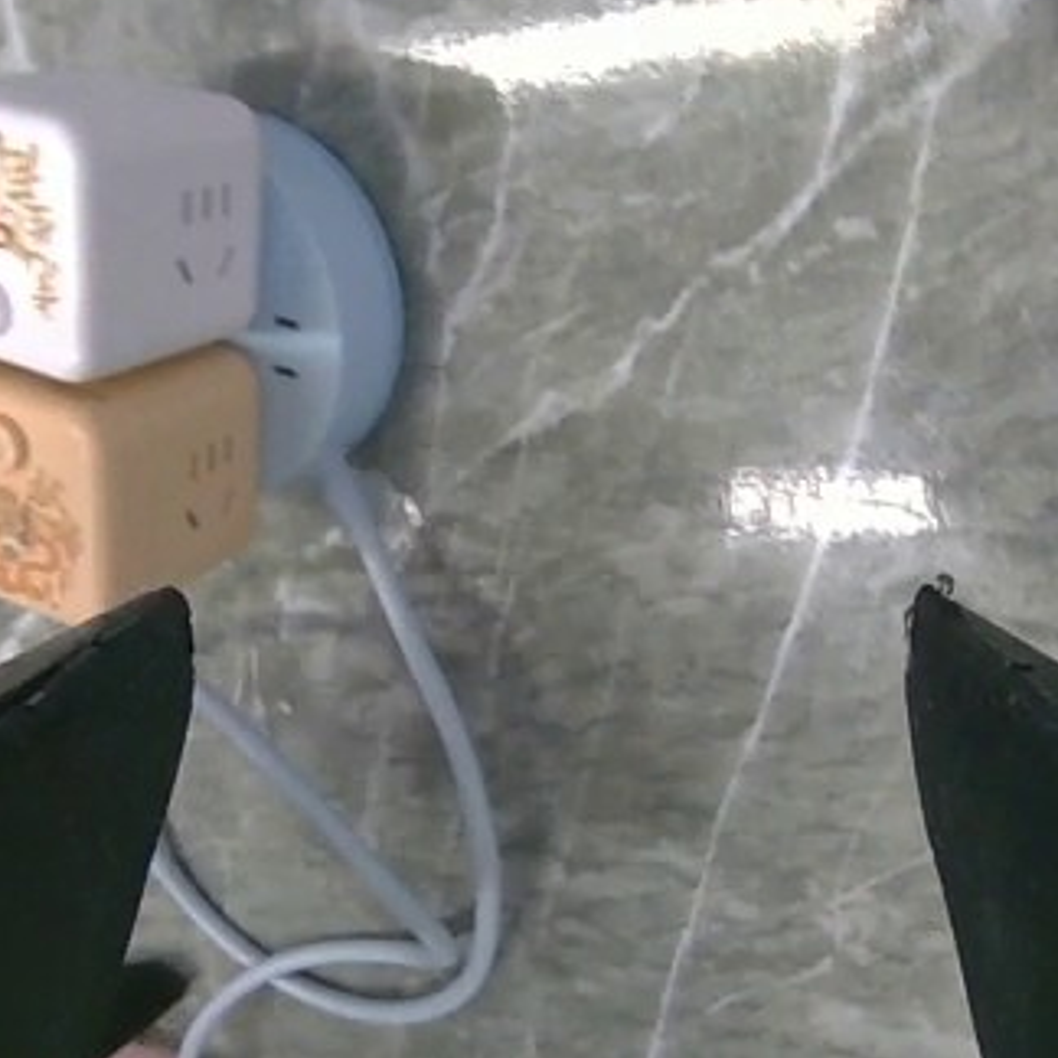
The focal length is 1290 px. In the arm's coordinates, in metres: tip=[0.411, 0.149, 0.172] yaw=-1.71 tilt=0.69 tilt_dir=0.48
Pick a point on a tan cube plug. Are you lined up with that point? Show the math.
Tan cube plug: at (80, 494)
Spot straight below the gripper: (884, 336)
Offset right in the image ≈ -0.151 m
Offset up in the image ≈ -0.030 m
Image right, in the arm's axes = (cos(yaw), sin(yaw)) = (cos(-1.71), sin(-1.71)) = (-0.139, -0.990)
Image up, in the arm's axes = (-sin(yaw), cos(yaw)) = (0.990, -0.139)
Move = offset right * image right + offset up * image up = -0.151 * (-0.139, -0.990) + (-0.030) * (0.990, -0.139) = (-0.009, 0.154) m
New position = tip + move = (0.411, 0.149) + (-0.009, 0.154) = (0.402, 0.303) m
Distance to move = sqrt((-0.009)^2 + 0.154^2) = 0.154 m
Lined up (within 0.02 m)? 0.154 >= 0.02, so no
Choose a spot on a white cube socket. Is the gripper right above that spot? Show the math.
White cube socket: at (80, 207)
Spot straight below the gripper: (884, 336)
Offset right in the image ≈ -0.140 m
Offset up in the image ≈ 0.033 m
Image right, in the arm's axes = (cos(yaw), sin(yaw)) = (cos(-1.71), sin(-1.71)) = (-0.139, -0.990)
Image up, in the arm's axes = (-sin(yaw), cos(yaw)) = (0.990, -0.139)
Move = offset right * image right + offset up * image up = -0.140 * (-0.139, -0.990) + 0.033 * (0.990, -0.139) = (0.052, 0.134) m
New position = tip + move = (0.411, 0.149) + (0.052, 0.134) = (0.463, 0.283) m
Distance to move = sqrt(0.052^2 + 0.134^2) = 0.144 m
Lined up (within 0.02 m)? 0.144 >= 0.02, so no
